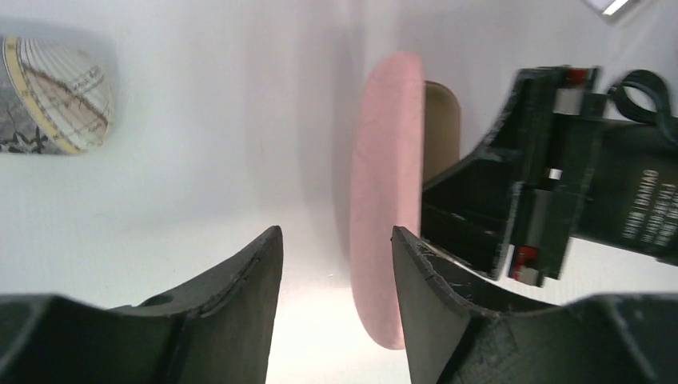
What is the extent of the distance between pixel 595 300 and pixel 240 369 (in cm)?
8.0

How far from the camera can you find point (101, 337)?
42 millimetres

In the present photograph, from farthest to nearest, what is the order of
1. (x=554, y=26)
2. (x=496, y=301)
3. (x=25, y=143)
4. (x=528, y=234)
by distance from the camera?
(x=554, y=26), (x=25, y=143), (x=528, y=234), (x=496, y=301)

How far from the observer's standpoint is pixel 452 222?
0.19 meters

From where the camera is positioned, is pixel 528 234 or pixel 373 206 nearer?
pixel 528 234

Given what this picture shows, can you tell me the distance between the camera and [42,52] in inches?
6.86

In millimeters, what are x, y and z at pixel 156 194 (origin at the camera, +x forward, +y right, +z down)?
(217, -117, 0)

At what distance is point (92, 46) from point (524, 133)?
24.8 cm

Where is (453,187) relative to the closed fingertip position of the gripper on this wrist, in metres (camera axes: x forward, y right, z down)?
(0.032, 0.061, -0.021)

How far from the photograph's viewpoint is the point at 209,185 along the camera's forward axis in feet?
0.73

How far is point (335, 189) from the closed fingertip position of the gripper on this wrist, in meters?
0.09

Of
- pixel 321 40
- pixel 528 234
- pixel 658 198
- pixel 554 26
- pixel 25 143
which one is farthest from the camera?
pixel 554 26

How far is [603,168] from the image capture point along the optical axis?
14.0 cm

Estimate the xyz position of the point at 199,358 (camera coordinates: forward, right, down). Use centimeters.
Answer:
(6.3, -2.6, 3.0)

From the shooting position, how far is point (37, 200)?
0.20m

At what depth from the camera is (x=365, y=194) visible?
189 mm

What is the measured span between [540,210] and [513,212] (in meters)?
0.01

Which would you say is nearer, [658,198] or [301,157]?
[658,198]

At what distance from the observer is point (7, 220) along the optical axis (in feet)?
0.67

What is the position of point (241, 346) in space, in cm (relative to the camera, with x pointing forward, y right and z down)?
(8.9, -2.6, 3.9)

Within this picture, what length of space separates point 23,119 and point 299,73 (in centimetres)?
15.2

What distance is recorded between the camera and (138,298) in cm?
21.7

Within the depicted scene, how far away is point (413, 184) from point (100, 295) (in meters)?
0.20

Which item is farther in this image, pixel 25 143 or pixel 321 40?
pixel 321 40

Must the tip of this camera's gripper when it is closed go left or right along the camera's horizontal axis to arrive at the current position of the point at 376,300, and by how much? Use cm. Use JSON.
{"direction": "right", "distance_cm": 2.1}

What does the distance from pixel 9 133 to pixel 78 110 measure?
0.109 feet

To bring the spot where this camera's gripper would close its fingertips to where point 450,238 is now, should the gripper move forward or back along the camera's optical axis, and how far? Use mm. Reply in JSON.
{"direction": "forward", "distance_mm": 40}
